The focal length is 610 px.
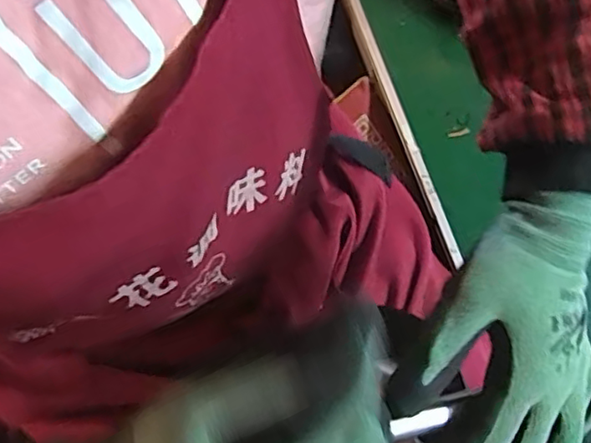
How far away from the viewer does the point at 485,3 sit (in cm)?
32.2

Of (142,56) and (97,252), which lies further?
(97,252)

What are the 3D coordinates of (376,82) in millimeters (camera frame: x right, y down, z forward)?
(95, -157, 704)

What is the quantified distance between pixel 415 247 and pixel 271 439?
1.128 ft

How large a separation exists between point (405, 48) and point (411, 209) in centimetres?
26.1

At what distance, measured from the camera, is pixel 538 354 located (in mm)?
285

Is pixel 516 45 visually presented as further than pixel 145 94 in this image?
Yes

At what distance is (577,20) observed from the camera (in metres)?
0.294

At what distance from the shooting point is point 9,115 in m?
0.205

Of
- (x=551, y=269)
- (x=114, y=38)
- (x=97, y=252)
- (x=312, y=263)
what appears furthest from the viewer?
(x=312, y=263)

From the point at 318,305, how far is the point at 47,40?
30.8 cm

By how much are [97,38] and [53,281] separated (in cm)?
10.9

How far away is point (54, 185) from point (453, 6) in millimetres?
575

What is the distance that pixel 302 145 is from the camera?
35.1 cm

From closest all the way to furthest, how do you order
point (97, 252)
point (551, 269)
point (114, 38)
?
point (114, 38), point (97, 252), point (551, 269)

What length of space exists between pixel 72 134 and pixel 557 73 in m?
0.227

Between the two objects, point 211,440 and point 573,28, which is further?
point 573,28

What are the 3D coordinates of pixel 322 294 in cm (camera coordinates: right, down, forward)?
(2.2, 5.8, 47.3)

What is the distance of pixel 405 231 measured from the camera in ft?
1.760

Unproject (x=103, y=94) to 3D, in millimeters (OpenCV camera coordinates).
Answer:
(-65, -43, 221)

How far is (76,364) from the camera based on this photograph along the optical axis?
434 millimetres

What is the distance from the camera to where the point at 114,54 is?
0.705 ft

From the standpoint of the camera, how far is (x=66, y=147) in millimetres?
222
